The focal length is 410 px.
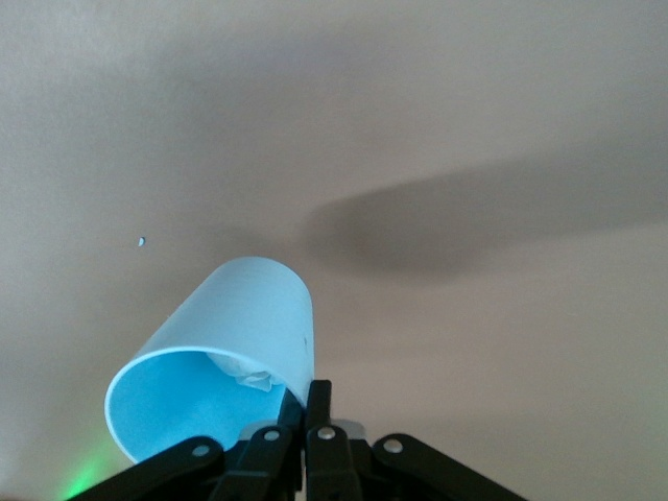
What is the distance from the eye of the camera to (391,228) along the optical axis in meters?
0.259

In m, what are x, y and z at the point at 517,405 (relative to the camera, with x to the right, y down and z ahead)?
(0.154, 0.131, 0.343)

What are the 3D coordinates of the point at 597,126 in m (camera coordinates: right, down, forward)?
(0.137, -0.066, 0.209)

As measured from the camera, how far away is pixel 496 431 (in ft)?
1.201

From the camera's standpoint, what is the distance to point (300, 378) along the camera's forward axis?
0.147 metres

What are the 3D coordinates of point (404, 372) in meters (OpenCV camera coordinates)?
(0.057, 0.100, 0.336)

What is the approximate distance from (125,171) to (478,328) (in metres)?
0.267

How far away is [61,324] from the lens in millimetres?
351

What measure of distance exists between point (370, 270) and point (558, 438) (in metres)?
0.249

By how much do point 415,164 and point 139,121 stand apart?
0.540ft

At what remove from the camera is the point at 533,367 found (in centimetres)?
31.5

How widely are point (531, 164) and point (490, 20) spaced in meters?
0.079

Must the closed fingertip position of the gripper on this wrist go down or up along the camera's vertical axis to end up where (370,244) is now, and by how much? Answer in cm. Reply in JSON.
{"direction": "up", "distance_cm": 6.5}

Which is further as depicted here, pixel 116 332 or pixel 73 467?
pixel 73 467

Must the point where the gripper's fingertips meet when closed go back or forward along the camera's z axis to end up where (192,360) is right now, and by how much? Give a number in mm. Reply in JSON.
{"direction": "forward", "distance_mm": 36}

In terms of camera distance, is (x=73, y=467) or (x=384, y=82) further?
(x=73, y=467)

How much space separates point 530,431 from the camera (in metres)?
0.360

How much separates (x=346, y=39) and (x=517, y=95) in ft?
0.301

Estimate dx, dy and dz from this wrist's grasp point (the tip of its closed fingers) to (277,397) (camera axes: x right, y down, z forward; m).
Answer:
(-0.019, 0.014, 0.040)

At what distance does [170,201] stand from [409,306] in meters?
0.181

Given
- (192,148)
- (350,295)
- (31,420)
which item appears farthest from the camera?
(31,420)

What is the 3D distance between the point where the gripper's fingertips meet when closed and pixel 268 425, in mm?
42

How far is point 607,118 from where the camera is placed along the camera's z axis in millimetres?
206

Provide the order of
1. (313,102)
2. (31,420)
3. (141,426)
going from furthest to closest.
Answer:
(31,420)
(313,102)
(141,426)

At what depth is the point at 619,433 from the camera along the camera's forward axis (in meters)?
0.348

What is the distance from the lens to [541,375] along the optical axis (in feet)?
1.046

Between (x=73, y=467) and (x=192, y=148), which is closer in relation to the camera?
(x=192, y=148)
